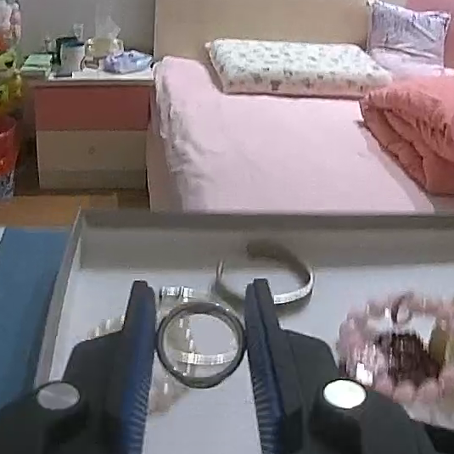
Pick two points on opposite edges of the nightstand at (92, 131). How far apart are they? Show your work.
True span ≈ 46.7 cm
Edges: (92, 69), (93, 188)
Apparent span = √((93 − 92)² + (188 − 69)²) = 119 px
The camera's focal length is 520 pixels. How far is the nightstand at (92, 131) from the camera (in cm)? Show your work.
Distance from the camera = focal length × true span / apparent span = 520 × 46.7 / 119 = 204.1 cm
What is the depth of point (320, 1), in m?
2.127
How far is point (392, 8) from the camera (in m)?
2.092
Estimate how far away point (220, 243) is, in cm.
36.7
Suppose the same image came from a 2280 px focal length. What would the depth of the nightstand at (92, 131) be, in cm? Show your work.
Distance from the camera = focal length × true span / apparent span = 2280 × 46.7 / 119 = 894.8 cm
